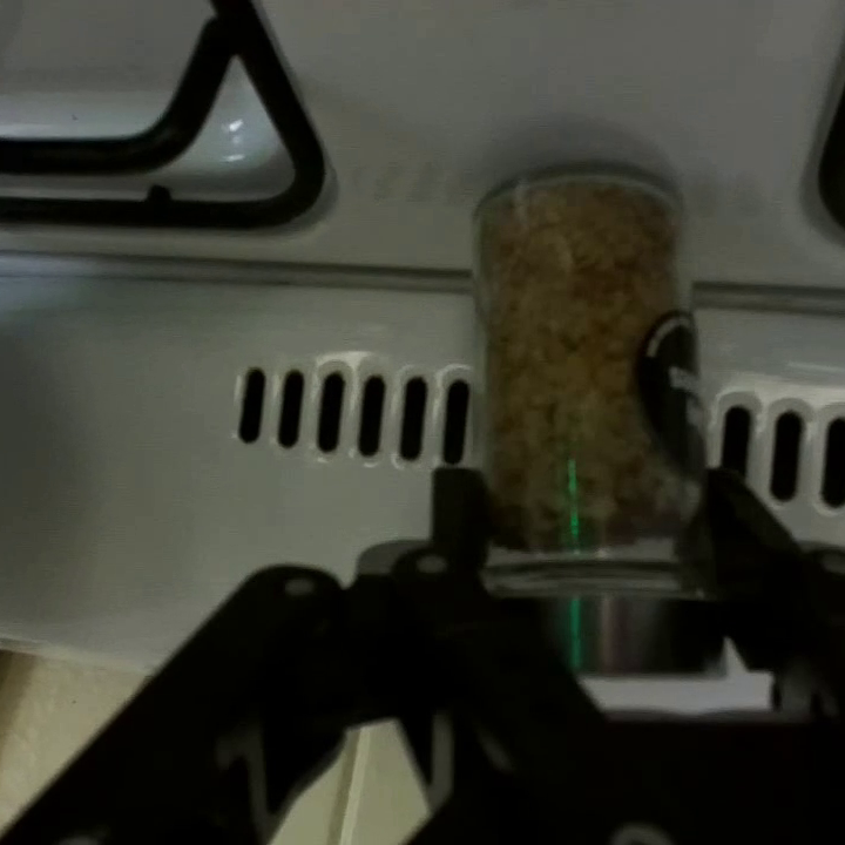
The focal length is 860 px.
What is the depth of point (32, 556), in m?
0.24
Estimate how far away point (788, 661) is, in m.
0.12
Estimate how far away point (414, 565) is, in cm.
12.5
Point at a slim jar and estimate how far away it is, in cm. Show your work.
Position in the image: (590, 350)
Opposite edges: (582, 166), (597, 588)
Apparent size = √((597 − 582)² + (588 − 166)²) = 422 px
Real size ≈ 8.1 cm
Distance from the camera = focal length × real size ÷ apparent size = 860 × 8.1 ÷ 422 = 16.5 cm
